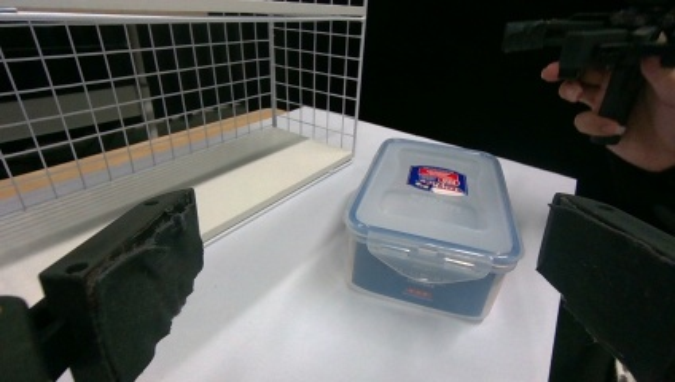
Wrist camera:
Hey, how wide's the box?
approx. 12.5 centimetres
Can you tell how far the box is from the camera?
approx. 25.7 centimetres
